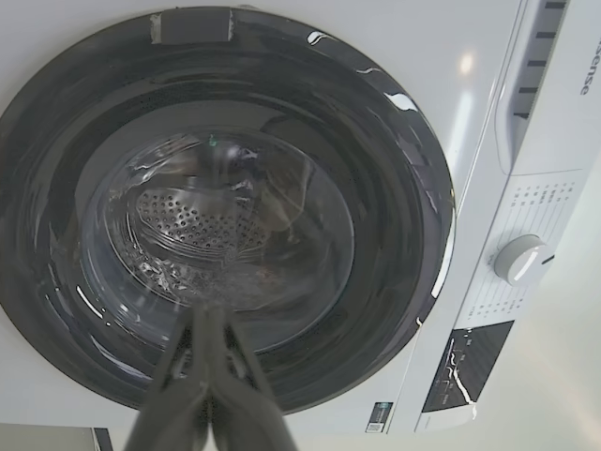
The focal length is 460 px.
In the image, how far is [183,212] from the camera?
518mm

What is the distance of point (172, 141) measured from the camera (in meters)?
0.462

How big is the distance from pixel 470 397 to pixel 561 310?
16.3 cm

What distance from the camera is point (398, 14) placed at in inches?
16.31

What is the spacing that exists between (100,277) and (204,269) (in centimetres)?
12.6

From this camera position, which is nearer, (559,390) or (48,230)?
(48,230)

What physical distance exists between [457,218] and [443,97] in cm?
13.5

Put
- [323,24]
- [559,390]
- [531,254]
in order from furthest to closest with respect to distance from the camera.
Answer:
[559,390] > [531,254] > [323,24]

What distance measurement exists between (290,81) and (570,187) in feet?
1.045

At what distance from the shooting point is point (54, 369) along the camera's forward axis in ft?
1.857

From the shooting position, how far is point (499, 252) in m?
0.558

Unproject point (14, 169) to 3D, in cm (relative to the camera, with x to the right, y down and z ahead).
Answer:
(-27.7, -5.7, 41.1)

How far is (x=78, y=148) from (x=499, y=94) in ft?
1.303

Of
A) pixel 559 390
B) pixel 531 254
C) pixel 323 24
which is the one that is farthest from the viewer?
pixel 559 390

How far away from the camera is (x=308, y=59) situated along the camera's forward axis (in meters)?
0.402

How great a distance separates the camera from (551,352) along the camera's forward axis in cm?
68.2

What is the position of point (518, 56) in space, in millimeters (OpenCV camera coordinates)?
(188, -148, 450)

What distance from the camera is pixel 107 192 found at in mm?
475

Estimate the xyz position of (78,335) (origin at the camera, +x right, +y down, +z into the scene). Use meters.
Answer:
(-0.266, 0.132, 0.514)

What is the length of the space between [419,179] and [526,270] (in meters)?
0.199

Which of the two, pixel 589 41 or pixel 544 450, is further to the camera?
pixel 544 450

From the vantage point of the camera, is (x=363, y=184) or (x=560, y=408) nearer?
(x=363, y=184)

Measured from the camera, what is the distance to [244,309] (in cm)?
56.6
